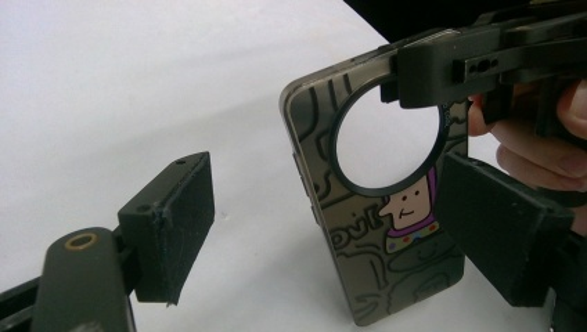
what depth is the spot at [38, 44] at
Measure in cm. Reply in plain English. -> 23 cm, roughly.
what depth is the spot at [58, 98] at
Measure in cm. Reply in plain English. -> 21 cm, roughly.
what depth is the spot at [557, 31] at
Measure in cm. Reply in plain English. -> 11 cm, roughly.
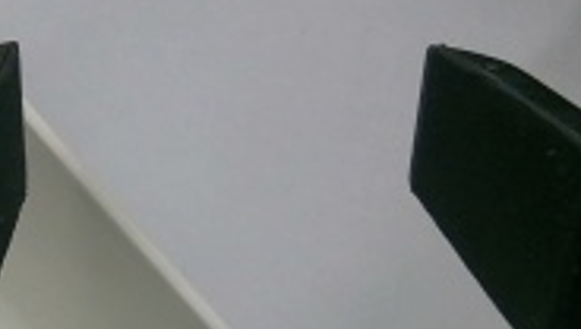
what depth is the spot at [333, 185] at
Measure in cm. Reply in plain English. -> 29 cm, roughly.
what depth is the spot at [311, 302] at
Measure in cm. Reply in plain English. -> 26 cm, roughly.
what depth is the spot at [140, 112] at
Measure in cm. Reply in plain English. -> 26 cm, roughly.
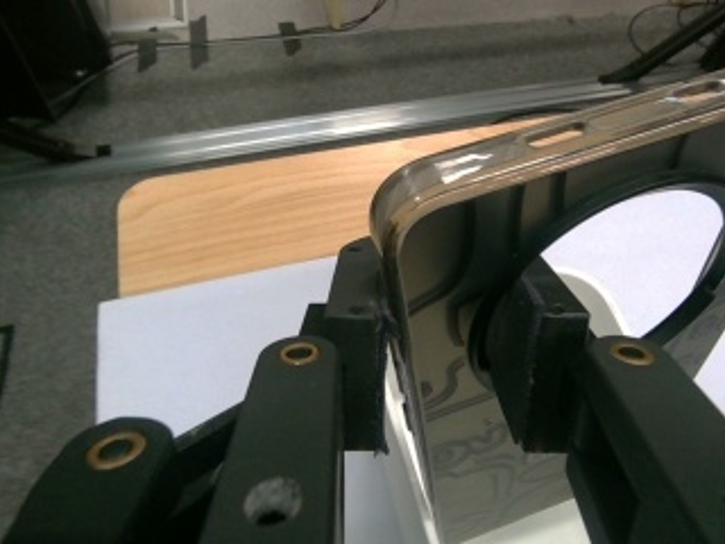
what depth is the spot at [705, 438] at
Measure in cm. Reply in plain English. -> 6 cm, roughly.
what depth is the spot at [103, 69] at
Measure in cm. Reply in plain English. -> 139 cm, roughly.
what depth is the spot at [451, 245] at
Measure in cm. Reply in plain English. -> 8 cm, roughly.
